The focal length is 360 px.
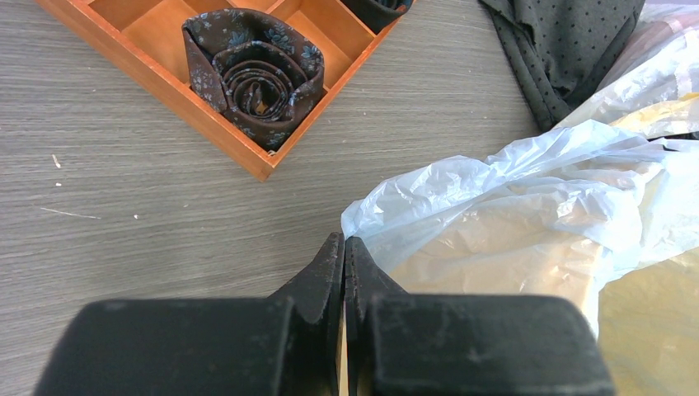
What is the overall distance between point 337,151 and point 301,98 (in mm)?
83

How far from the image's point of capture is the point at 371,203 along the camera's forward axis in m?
0.147

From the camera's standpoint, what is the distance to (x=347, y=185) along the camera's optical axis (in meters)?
0.355

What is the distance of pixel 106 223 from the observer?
267mm

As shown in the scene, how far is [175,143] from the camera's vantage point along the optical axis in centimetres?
29.8

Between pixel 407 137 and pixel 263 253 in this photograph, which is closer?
pixel 263 253

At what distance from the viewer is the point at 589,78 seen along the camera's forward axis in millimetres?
492

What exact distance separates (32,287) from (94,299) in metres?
0.038

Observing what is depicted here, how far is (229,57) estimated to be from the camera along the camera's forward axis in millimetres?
273

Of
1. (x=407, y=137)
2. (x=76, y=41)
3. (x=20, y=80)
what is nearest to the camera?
(x=20, y=80)

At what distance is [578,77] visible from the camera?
487 millimetres

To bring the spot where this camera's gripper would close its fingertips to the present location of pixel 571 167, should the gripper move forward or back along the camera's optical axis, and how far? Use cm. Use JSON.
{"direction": "forward", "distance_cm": 3.0}

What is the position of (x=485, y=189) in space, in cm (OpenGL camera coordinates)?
(6.5, 0.5, -16.8)

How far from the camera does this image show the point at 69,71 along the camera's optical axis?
0.910 feet

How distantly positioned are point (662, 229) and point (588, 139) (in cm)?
5.5

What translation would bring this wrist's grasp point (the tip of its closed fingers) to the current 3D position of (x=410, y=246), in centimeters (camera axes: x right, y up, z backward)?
(2.9, -0.2, -0.4)

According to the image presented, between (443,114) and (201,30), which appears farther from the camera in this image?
(443,114)

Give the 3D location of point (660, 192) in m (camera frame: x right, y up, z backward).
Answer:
(0.148, 0.004, -0.167)

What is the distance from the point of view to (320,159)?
0.349 metres

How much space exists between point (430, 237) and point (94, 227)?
25.0 cm

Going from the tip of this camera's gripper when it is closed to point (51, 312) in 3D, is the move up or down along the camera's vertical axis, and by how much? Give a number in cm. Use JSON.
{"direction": "down", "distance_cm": 5.9}

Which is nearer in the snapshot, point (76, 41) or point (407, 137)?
point (76, 41)

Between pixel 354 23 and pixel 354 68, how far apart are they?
2.07 inches

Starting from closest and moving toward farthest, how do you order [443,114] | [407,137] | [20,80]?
[20,80] < [407,137] < [443,114]

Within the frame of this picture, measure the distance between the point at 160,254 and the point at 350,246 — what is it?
8.33 inches

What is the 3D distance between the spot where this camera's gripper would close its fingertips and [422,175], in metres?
0.048

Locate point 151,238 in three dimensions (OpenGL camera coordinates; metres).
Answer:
(-0.155, -0.030, -0.277)
